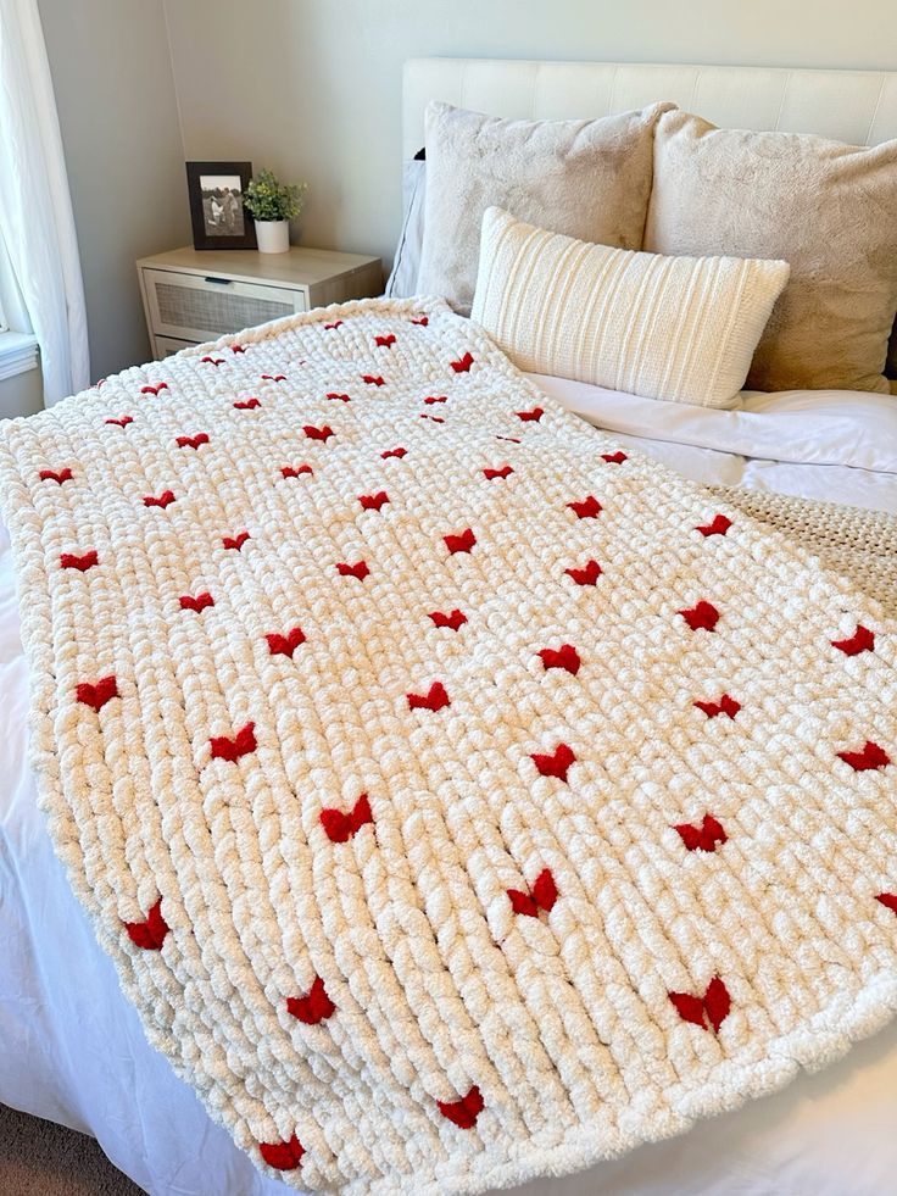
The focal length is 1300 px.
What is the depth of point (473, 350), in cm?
227.6
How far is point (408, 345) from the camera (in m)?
2.320
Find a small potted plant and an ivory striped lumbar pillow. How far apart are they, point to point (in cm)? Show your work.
Small potted plant: at (273, 210), depth ≈ 309.1 cm
Ivory striped lumbar pillow: at (624, 312), depth ≈ 223.1 cm
Difference across the image ≈ 84.0 cm
Depth difference = 309.1 − 223.1 = 86.0 cm
Distance = √(difference across the image² + depth difference²) = √(84.0² + 86.0²) = 120.2 cm
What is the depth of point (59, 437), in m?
1.983
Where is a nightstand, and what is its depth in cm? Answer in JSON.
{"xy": [244, 290], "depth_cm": 299.1}
